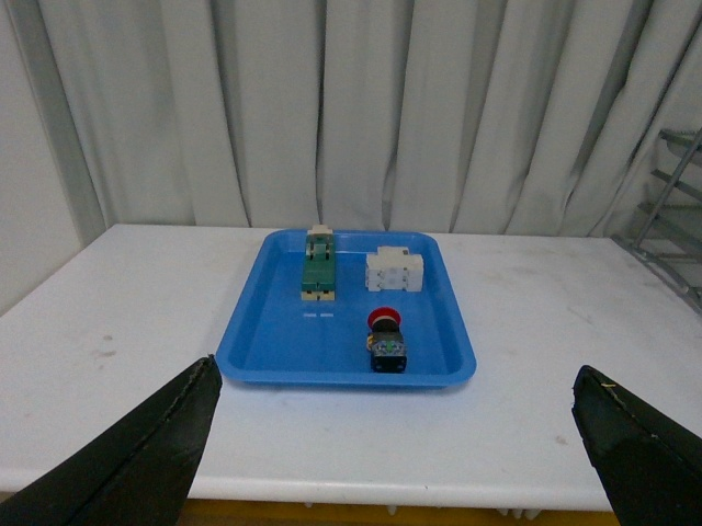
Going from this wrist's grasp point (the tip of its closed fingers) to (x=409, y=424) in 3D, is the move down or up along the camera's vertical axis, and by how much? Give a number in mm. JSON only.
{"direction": "down", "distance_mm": 126}

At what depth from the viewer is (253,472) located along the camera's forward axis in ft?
1.211

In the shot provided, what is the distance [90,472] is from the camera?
0.065 metres

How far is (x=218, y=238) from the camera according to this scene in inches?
29.40

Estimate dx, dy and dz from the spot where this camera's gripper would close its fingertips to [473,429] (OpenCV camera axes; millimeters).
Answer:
(107, 130, 310)

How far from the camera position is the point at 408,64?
60.2cm

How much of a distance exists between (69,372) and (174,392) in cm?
48.3

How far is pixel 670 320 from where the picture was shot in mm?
565

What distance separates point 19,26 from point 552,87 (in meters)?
0.724

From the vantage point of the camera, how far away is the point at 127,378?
0.464 meters

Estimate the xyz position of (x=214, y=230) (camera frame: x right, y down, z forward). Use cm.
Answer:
(-24.1, -6.9, 77.3)

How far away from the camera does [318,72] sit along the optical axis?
618 millimetres

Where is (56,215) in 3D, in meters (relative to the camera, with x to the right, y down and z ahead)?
(-0.440, -0.081, 0.649)

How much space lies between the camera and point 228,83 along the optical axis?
62.9cm

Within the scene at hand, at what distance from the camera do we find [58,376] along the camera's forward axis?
1.526 ft

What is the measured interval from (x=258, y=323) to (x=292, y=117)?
12.33 inches

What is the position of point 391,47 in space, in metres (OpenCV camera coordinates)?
(0.055, -0.299, 0.587)

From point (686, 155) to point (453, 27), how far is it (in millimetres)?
362

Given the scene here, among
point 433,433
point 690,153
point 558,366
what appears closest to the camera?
point 433,433

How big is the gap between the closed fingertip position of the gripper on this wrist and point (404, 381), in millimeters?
330

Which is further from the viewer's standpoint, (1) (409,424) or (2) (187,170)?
(2) (187,170)

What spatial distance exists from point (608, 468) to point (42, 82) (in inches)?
30.43

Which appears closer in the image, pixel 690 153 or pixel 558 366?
pixel 558 366

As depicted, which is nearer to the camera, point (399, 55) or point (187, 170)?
point (399, 55)

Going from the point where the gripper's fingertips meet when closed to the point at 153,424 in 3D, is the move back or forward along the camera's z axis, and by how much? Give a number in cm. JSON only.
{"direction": "back", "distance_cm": 2.7}

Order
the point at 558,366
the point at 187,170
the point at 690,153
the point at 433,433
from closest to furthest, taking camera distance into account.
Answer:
the point at 433,433 → the point at 558,366 → the point at 690,153 → the point at 187,170

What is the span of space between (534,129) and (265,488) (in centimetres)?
60.4
